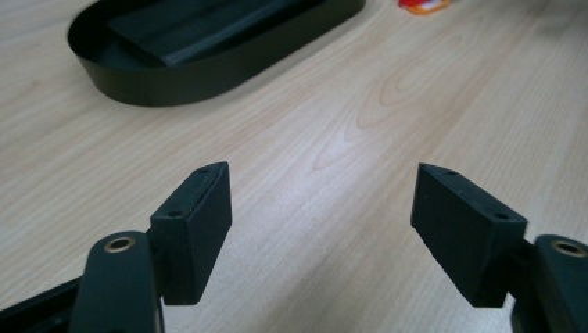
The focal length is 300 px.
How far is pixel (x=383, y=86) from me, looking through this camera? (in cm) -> Looks like 22.5 centimeters.
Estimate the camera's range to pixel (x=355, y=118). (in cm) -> It's about 20.3 centimeters away.
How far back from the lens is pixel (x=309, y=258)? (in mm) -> I'd say 142 millimeters.
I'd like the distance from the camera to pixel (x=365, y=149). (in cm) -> 18.5 centimeters from the camera.
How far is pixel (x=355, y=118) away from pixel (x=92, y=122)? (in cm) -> Somewhere around 18.0 centimeters.
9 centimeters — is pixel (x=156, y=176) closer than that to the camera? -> nope
